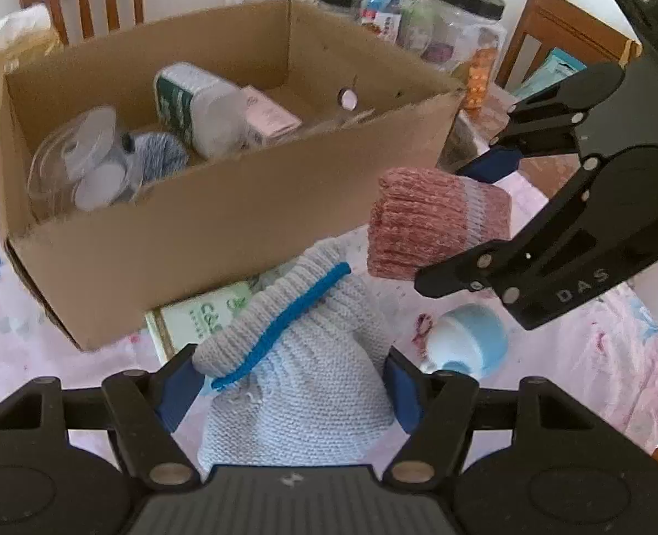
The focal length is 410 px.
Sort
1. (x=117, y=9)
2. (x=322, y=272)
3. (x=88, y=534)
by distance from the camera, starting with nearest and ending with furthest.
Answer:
(x=88, y=534) < (x=322, y=272) < (x=117, y=9)

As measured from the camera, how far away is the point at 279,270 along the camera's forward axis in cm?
27.2

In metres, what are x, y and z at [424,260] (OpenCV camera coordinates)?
(0.047, -0.003, 0.200)

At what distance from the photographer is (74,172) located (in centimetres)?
21.5

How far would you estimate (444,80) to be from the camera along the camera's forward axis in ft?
0.88

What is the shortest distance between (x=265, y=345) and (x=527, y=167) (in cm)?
39.1

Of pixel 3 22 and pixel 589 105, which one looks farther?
pixel 3 22

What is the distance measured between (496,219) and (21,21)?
1.713 feet

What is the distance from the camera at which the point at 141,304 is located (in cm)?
21.1

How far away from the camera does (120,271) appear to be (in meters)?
0.18

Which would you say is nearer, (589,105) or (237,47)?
(589,105)

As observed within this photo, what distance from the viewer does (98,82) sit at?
288 mm

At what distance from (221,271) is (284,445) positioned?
140 mm

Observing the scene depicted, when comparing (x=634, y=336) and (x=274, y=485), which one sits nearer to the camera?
(x=274, y=485)

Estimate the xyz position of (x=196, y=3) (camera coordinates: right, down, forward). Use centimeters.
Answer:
(-42.2, -87.9, 110.4)

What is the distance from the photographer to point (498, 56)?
0.42 m

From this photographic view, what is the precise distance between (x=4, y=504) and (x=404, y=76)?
0.34 m

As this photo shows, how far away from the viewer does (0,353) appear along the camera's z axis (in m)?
0.20

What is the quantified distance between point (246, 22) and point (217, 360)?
340mm

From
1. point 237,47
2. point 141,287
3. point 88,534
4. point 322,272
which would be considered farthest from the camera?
point 237,47

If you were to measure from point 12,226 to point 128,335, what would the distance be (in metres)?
0.11

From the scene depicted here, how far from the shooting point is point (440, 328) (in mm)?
227

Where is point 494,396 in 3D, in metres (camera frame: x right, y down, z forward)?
(0.040, 0.031, 0.089)
